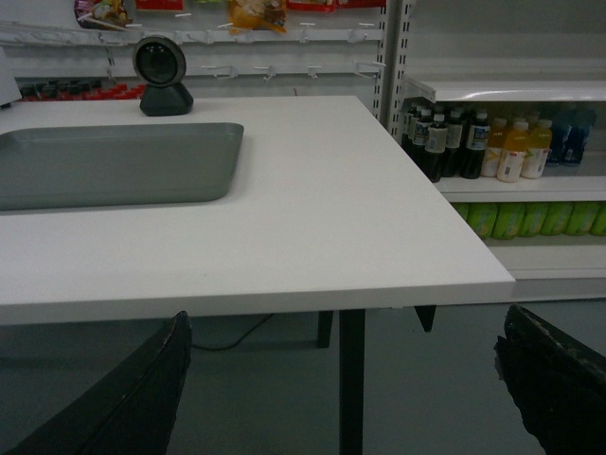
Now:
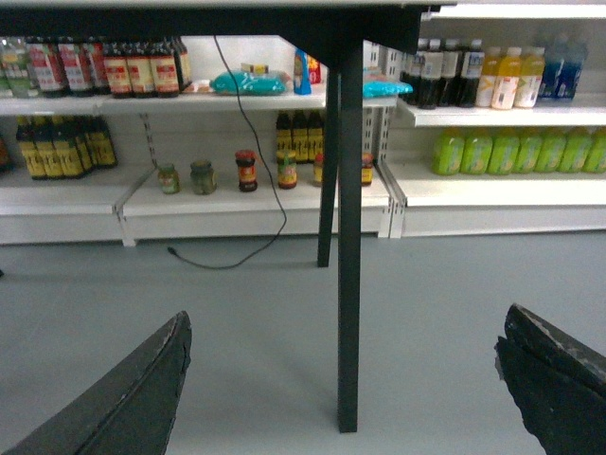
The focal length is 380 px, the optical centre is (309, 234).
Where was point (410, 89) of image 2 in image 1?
hidden
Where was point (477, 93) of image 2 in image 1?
[483, 163]
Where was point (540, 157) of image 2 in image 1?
[546, 221]
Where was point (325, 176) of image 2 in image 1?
hidden
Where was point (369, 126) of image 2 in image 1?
hidden
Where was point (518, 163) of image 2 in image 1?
[523, 227]
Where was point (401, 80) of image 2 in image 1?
[403, 145]
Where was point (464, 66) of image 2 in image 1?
[469, 139]
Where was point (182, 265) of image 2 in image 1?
hidden
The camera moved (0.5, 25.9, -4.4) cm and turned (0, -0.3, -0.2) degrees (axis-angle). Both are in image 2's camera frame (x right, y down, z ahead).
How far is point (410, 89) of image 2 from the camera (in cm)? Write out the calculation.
In image 1: hidden, so can't triangulate
Depth by eye ~ 119.4 cm
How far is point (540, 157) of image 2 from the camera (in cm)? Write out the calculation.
In image 1: (546, 221)
Lens distortion: small
Corrected for the turn = (546, 221) rotated by (0, 0.3, 0.2) degrees = (549, 222)
Parallax in y = 222 - 157 = 65 px
Pixels from centre = 222 - 234 = -12 px
Depth = (focal length * move down - pixels from centre * move ahead) / parallax = (380 * 25.9 - (-12) * (-4.4)) / 65 = (9842 - 52.8) / 65 = 9789.2 / 65 = 150.6 cm
